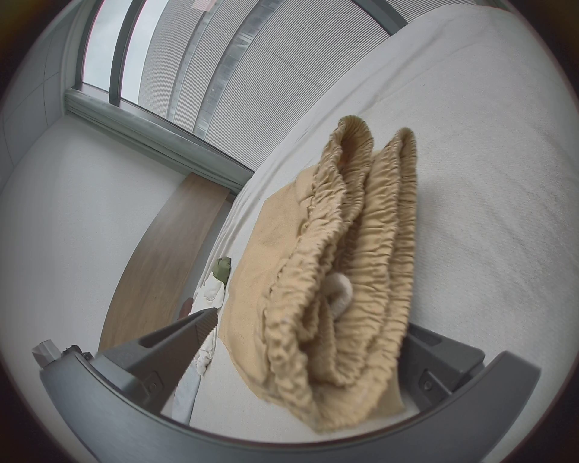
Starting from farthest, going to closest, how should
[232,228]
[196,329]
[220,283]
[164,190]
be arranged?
[164,190], [232,228], [220,283], [196,329]

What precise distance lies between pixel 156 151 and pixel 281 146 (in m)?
1.106

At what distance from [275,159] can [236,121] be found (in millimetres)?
609

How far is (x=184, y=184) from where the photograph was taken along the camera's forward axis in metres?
1.072

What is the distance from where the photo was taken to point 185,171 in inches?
43.89

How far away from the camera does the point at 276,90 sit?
720 mm

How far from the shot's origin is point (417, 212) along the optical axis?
8.1 centimetres

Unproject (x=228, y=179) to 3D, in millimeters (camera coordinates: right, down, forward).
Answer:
(-479, -423, 1172)

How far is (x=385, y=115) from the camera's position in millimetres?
143

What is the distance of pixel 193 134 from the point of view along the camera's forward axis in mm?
993

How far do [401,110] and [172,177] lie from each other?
152.3 cm

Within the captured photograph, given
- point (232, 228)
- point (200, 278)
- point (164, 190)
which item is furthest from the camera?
point (164, 190)

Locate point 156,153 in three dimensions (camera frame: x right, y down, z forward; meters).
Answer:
(-1.102, -0.652, 0.971)

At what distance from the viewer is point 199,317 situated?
72mm

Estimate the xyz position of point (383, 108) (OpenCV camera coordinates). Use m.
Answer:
(0.124, -0.162, 0.152)

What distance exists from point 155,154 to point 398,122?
5.223 ft

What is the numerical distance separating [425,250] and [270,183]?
1.414 feet

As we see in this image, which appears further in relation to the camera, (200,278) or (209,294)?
(200,278)

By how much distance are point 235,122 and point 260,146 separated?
0.245m

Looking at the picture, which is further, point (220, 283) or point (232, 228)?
point (232, 228)

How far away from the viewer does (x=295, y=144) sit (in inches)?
17.08

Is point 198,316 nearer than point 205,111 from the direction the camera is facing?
Yes

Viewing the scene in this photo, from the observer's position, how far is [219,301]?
13.59 inches
